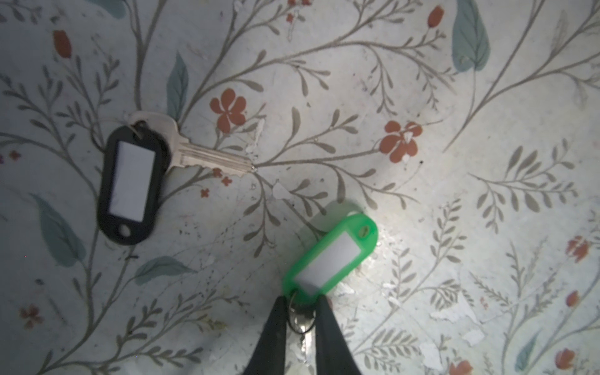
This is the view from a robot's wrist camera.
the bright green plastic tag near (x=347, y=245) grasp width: 0.7 inches
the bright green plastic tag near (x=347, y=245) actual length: 1.8 inches
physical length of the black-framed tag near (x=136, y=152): 1.9 inches
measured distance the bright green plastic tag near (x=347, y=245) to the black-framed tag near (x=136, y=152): 3.7 inches
